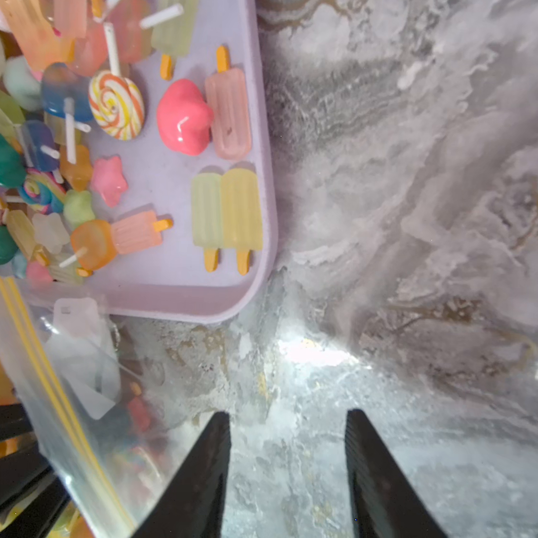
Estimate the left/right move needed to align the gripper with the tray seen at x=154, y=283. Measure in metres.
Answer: 0.061 metres left.
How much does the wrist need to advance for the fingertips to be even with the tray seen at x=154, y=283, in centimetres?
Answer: Roughly 6.5 centimetres.
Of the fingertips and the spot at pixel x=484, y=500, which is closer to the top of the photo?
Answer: The fingertips.
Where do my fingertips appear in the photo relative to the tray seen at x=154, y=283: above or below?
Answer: Below.
